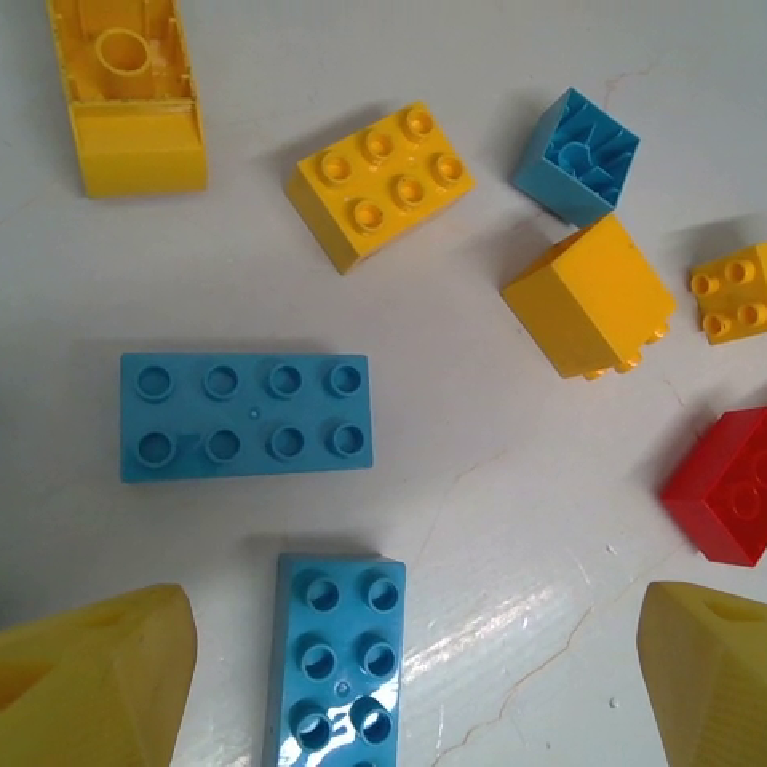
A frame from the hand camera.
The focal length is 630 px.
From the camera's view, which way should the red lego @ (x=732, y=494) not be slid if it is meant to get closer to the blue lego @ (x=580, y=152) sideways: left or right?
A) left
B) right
B

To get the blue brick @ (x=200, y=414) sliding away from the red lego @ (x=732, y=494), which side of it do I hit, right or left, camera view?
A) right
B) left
A

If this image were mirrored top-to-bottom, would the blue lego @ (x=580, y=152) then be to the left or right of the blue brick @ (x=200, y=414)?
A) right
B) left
A

